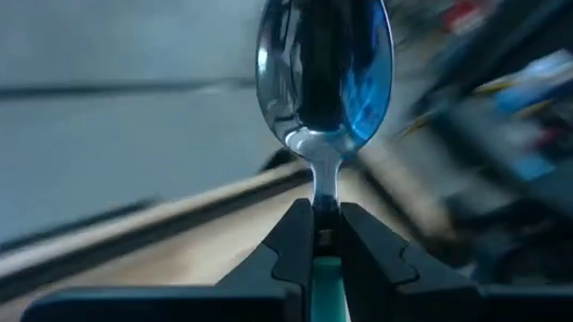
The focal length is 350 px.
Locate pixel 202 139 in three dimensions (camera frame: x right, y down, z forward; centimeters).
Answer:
(-41.4, -10.6, 171.1)

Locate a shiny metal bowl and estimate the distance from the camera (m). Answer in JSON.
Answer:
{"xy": [323, 55], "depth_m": 0.103}

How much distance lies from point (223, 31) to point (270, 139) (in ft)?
3.440

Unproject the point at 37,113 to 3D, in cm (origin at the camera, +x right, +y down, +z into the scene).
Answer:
(-99.2, -19.1, 137.6)

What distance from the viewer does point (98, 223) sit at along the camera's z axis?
0.357m

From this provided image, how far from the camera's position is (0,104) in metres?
1.324

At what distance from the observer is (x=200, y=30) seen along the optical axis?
7.722ft

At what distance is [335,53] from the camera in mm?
102

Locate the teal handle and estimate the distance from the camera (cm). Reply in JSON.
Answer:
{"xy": [324, 277], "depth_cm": 8.8}

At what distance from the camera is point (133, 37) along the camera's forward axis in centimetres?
196.0

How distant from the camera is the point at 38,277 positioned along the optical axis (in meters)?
0.298

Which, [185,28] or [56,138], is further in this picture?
[185,28]

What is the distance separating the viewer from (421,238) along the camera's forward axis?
0.623 meters

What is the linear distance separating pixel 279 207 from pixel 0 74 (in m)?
1.530

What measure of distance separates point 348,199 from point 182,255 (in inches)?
11.97

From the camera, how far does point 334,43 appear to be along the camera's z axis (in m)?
0.102

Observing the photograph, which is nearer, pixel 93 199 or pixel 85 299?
pixel 85 299

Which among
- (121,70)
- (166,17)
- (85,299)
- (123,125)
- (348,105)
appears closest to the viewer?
(85,299)
